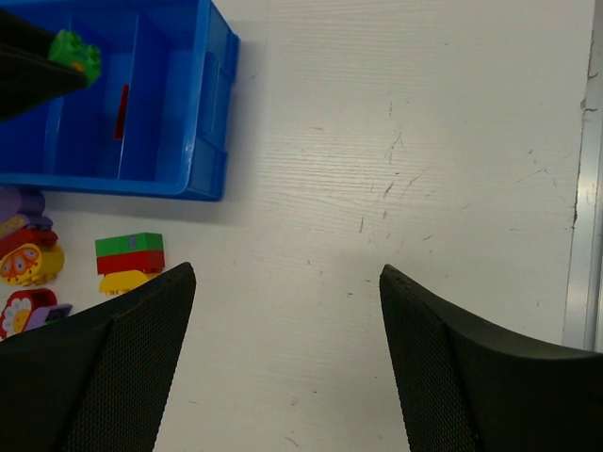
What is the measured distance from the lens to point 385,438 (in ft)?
1.160

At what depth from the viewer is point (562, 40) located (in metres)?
0.341

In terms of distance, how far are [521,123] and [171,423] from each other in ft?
1.554

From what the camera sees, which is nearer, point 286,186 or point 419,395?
point 419,395

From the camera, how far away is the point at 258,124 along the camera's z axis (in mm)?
403

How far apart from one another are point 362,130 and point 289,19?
0.152m

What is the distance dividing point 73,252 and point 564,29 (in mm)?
575

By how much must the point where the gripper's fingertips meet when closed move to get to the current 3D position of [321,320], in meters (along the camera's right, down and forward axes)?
(0.027, 0.074, 0.225)

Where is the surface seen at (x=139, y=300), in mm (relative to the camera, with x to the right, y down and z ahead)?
(-45, 19, 102)

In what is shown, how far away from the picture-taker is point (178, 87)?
0.423 m

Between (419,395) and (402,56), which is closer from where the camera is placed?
(419,395)

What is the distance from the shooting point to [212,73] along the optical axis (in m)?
0.348

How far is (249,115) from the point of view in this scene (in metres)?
0.406

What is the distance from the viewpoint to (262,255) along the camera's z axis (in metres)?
0.393

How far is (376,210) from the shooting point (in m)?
0.369

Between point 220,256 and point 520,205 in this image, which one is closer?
point 520,205

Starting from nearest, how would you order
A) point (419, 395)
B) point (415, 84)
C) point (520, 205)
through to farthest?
point (419, 395), point (520, 205), point (415, 84)

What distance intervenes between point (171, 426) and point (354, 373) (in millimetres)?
213

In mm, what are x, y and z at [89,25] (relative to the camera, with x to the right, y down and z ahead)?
(-236, -229, 407)

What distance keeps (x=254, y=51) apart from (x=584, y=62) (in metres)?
0.324

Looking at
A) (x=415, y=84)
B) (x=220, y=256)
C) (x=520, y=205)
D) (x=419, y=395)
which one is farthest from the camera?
(x=220, y=256)

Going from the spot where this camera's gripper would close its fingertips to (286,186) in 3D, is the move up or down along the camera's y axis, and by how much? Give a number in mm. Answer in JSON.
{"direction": "up", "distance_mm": 64}

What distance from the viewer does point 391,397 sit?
0.355 m

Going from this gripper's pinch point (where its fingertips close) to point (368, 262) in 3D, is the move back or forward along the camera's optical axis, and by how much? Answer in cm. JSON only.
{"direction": "forward", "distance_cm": 21.8}

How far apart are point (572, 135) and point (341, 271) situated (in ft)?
0.811

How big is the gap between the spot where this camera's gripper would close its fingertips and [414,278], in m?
0.239

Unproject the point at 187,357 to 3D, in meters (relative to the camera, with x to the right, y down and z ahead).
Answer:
(-0.126, 0.139, 0.405)
